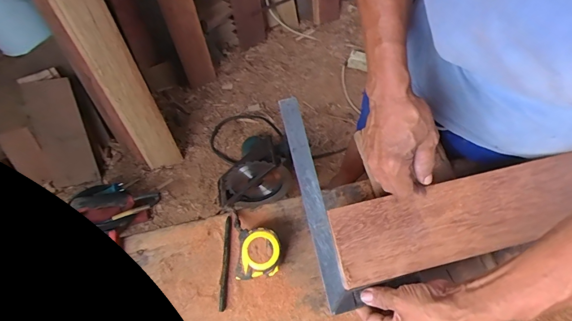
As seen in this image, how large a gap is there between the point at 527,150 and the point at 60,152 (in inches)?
48.81

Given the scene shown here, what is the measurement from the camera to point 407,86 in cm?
40.3

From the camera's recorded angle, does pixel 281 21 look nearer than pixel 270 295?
No

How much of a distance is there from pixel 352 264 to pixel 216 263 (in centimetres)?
20.7

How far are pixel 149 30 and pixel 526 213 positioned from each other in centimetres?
113.7

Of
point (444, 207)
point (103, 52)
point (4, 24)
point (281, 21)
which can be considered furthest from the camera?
point (281, 21)

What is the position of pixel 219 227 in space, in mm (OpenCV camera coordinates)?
(-104, 105, 554)

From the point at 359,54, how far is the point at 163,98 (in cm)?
74.2

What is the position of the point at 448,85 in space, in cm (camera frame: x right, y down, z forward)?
(22.7, -10.5, 49.2)

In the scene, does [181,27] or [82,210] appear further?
[181,27]

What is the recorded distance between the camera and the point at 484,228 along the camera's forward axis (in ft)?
1.574

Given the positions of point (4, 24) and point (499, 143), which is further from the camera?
point (4, 24)

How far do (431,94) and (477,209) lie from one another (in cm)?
17.7

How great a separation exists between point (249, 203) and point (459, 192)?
0.707 metres

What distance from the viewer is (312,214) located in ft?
1.606

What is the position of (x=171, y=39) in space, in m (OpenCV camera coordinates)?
(-0.397, -0.423, 1.235)

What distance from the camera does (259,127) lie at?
125.5cm

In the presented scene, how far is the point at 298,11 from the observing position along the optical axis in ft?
4.594

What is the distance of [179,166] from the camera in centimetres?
116.3

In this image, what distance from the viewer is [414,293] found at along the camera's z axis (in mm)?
415

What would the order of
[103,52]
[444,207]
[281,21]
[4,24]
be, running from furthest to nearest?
[281,21] > [4,24] > [103,52] > [444,207]

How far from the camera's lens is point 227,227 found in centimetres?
55.3

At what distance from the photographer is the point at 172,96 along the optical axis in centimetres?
132.3
